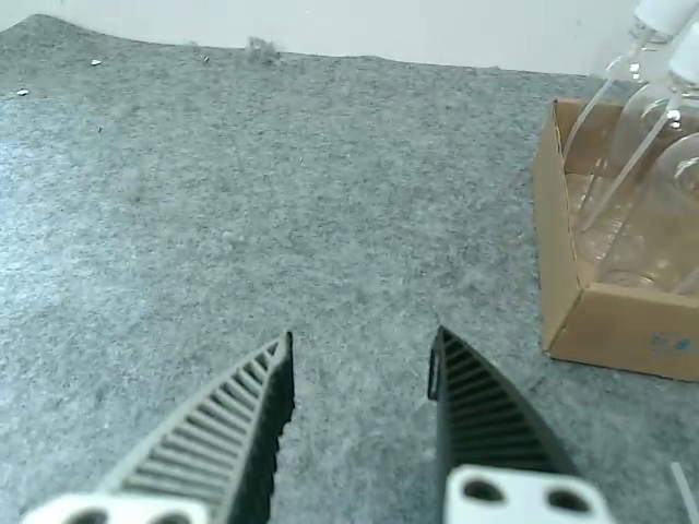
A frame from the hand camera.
Depth comparison of the surface at (43, 74) and the surface at (232, 307): the farther is the surface at (43, 74).
From where the picture was taken, the surface at (222, 281) is about 299 mm away.
The image puts the surface at (255, 218) at a depth of 334 mm.
Along the camera's viewing axis, the surface at (92, 188) is 367 mm out.
The camera sees the surface at (209, 49) at a depth of 518 mm.
Relative to the camera, the surface at (135, 168) sits at a depth of 381 mm.
